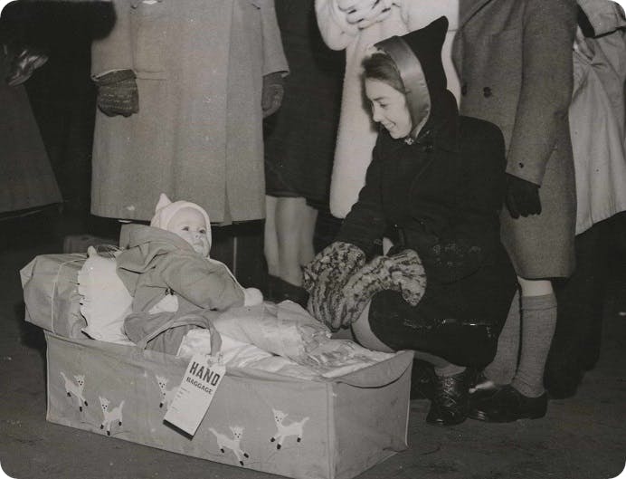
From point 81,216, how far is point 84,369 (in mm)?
4237

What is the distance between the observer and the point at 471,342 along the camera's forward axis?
293 cm

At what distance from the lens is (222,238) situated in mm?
3912

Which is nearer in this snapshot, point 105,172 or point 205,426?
point 205,426

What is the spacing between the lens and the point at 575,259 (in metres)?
3.28

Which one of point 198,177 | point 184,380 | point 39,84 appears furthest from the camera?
point 39,84

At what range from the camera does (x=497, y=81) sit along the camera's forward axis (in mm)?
3045

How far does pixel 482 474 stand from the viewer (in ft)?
8.82

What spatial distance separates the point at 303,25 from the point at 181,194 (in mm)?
902

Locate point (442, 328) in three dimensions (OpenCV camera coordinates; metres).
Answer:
(0.43, 0.29, 2.88)

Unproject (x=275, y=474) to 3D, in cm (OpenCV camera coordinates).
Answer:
(-11, 69, 259)

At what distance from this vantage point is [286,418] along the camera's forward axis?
252 cm

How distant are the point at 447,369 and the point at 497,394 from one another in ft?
0.90

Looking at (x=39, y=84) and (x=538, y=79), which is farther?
(x=39, y=84)

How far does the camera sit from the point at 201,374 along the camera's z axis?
262cm

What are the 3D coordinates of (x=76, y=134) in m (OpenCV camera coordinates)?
(-1.33, -0.59, 4.92)

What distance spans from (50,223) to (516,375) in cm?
504

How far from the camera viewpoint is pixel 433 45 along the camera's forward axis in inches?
114

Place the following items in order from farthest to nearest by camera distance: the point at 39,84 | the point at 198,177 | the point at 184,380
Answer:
the point at 39,84, the point at 198,177, the point at 184,380

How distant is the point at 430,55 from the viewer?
2.86 meters

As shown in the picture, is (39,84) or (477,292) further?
(39,84)

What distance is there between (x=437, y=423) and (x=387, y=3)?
1.56 metres

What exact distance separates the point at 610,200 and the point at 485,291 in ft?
2.40
